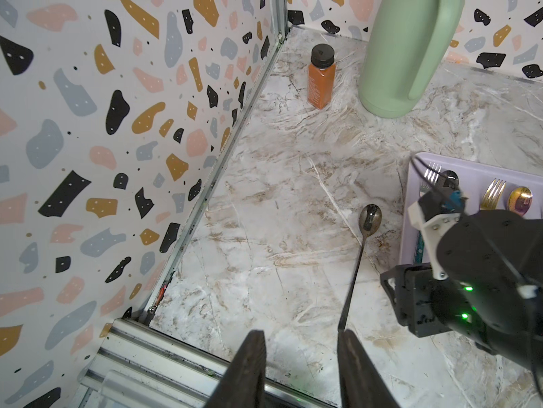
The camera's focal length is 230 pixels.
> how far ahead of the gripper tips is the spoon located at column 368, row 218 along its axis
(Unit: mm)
Roughly 286 mm.
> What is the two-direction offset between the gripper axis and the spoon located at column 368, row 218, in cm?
Move the gripper 11.1 cm to the right and 10.3 cm down.
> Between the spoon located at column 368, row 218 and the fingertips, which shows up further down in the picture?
The fingertips are further down in the picture.
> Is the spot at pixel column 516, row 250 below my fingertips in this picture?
No.
